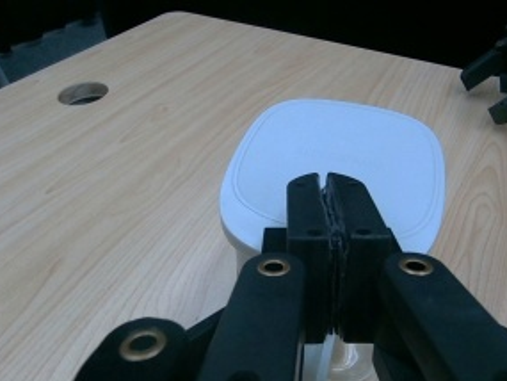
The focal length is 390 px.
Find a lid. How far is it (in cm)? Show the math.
Location: (362, 141)
Opposite edges: (226, 176), (443, 176)
Span in the image = 443 − 226 = 217 px
Real span ≈ 8.0 cm
Depth = focal length × real span ÷ span in the image = 390 × 8.0 ÷ 217 = 14.4 cm
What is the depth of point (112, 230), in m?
0.270
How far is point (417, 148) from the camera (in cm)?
15.5
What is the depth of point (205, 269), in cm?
24.7
